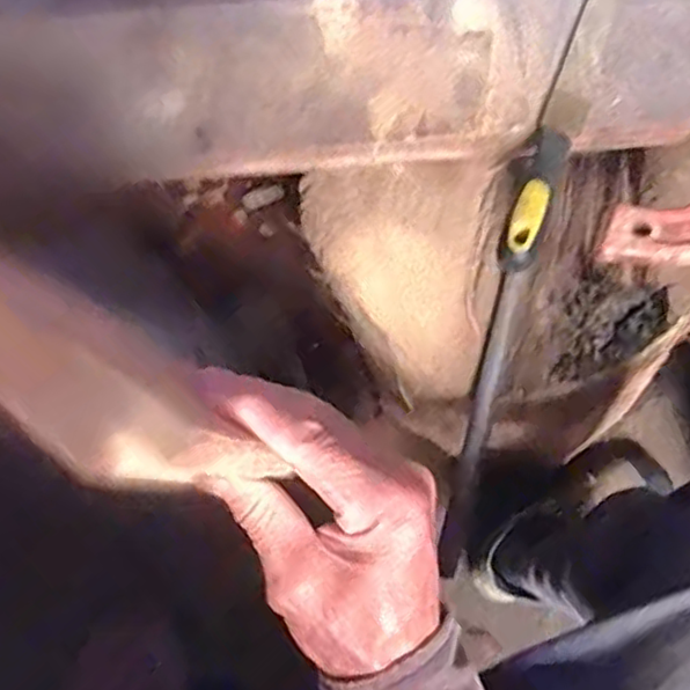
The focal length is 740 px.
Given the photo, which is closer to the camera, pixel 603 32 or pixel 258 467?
pixel 258 467

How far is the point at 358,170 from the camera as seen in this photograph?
0.628m

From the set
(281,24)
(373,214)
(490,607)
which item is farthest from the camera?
(490,607)

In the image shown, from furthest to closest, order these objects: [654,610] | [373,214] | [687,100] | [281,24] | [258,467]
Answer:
[373,214] > [281,24] > [687,100] > [654,610] > [258,467]

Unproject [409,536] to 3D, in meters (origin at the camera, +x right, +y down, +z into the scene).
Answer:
(0.025, 0.074, 0.295)

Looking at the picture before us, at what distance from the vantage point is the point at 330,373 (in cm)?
99.7

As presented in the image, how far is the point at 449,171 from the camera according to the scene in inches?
27.56

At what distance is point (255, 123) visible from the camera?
0.539m

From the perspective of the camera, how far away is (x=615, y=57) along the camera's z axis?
20.83 inches

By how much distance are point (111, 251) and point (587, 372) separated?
2.351 feet

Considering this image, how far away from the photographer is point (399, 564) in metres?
0.298

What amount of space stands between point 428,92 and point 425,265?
172 millimetres

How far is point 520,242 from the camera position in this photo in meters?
0.471

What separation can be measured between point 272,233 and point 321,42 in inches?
19.30

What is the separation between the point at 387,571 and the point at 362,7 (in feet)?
1.464

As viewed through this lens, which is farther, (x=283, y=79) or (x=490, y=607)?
(x=490, y=607)

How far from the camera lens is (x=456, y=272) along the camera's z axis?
2.264 ft

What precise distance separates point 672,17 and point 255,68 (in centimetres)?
32.1

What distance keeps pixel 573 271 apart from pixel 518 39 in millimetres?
213

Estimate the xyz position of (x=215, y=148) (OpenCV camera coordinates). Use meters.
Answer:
(-0.093, -0.142, 0.535)

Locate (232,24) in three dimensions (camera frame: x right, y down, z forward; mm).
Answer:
(-89, -254, 579)

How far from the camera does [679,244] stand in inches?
18.62

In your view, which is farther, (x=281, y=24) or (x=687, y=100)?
(x=281, y=24)
